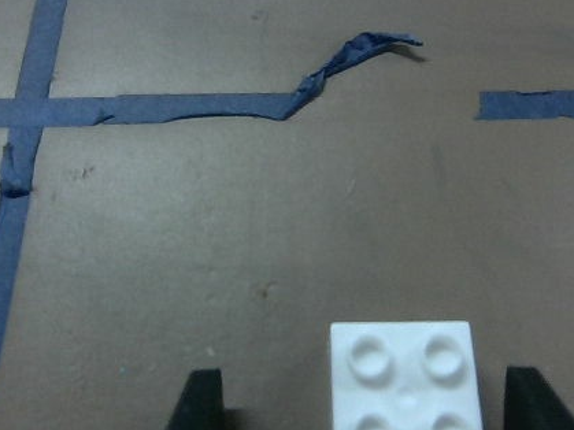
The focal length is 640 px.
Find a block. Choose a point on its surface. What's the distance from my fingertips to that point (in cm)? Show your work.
Where the fingertips would meet: pixel (362, 397), depth ≈ 16.0 cm
Block: pixel (408, 421), depth ≈ 13.7 cm
Forward = object depth - fingertip depth = 13.7 - 16.0 = -2.3 cm
Right of the fingertips ≈ 0.8 cm
Down from the fingertips ≈ -0.3 cm
Straight-line distance = sqrt(forward^2 + right^2 + down^2) = sqrt((-2.3)^2 + 0.8^2 + (-0.3)^2) = 2.5 cm
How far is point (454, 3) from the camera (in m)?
0.214
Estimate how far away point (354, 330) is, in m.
0.144
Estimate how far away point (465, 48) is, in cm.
20.6
